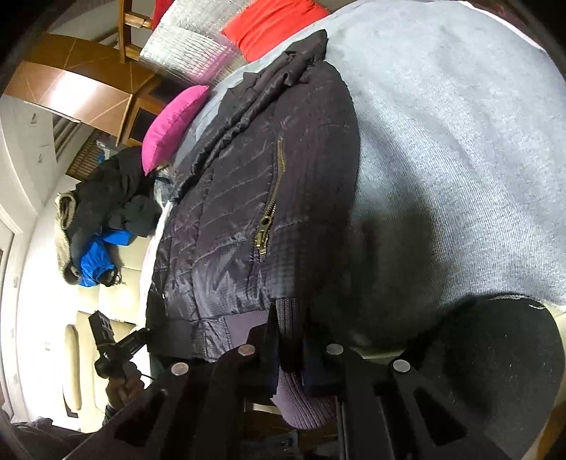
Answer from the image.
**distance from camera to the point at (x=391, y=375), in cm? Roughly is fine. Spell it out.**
seven centimetres

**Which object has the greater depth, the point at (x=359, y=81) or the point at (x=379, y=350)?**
the point at (x=359, y=81)

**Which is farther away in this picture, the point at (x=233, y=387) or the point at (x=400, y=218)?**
the point at (x=400, y=218)

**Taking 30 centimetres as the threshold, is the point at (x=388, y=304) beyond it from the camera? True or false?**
false

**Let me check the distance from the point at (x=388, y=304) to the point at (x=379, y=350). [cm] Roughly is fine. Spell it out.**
three centimetres

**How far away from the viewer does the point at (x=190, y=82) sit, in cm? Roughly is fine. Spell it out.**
eighty-eight centimetres

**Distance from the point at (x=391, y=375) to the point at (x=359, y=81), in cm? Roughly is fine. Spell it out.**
twenty-seven centimetres

